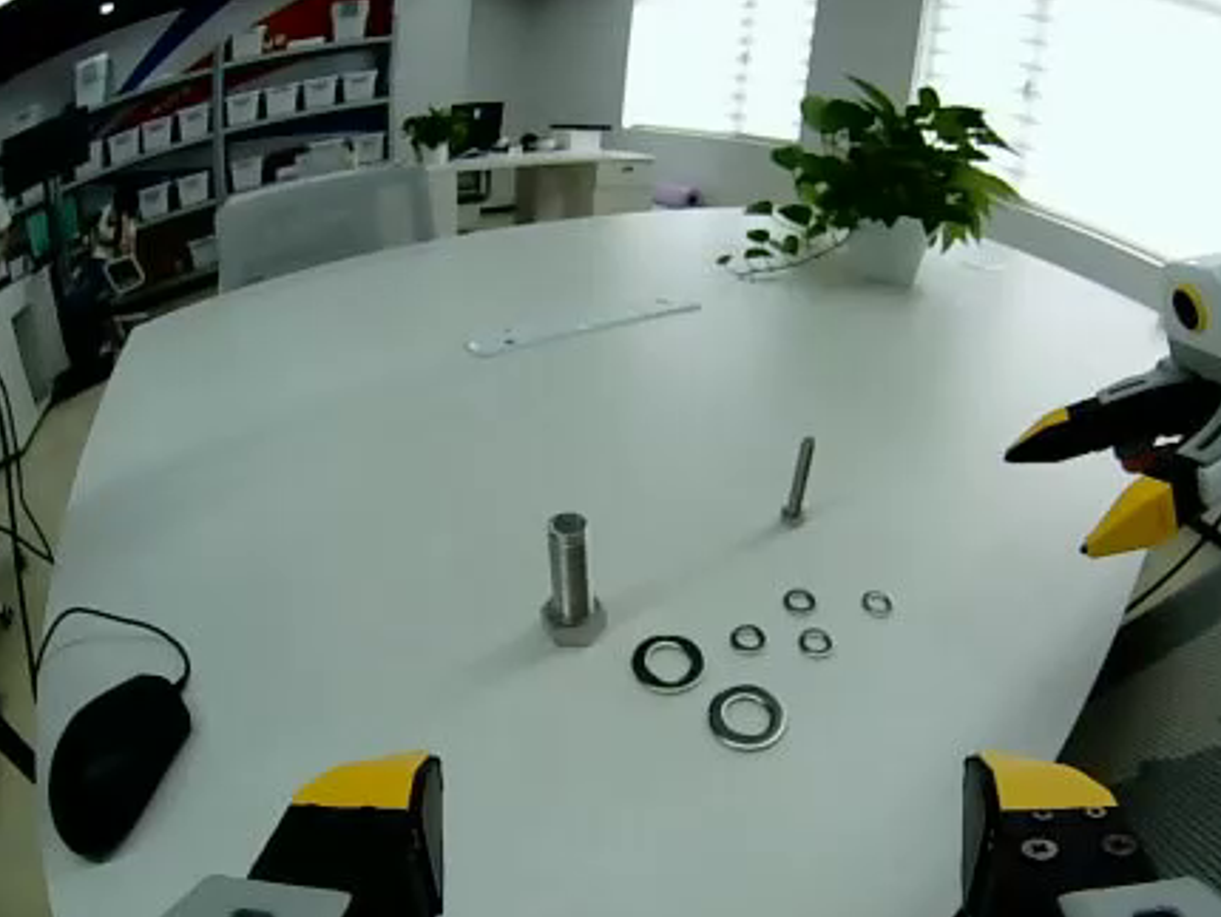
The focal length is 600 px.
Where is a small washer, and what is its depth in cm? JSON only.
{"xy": [685, 645], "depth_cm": 30.0}
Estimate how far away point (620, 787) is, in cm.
23.4
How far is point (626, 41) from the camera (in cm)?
340.2
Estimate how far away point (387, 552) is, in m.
0.333
